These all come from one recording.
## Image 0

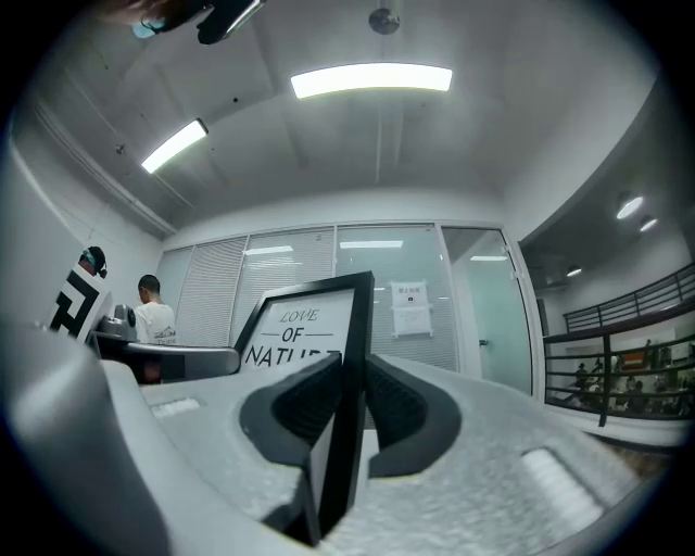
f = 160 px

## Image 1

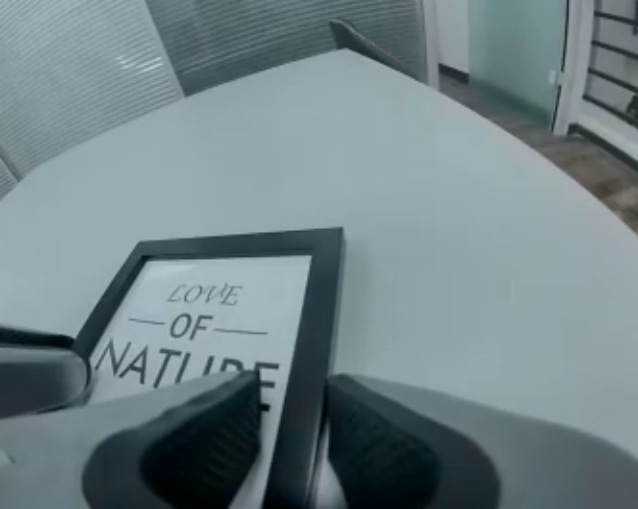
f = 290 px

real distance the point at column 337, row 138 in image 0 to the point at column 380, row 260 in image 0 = 5.7 feet
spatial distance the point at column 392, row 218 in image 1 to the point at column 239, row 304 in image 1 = 0.4 feet
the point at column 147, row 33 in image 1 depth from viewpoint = 2.7 feet
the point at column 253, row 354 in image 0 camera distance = 0.5 feet
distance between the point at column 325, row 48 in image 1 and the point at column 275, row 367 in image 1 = 4.2 feet
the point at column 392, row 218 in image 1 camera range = 0.6 feet
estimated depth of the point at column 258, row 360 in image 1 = 0.4 feet
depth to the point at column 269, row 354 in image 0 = 0.5 feet
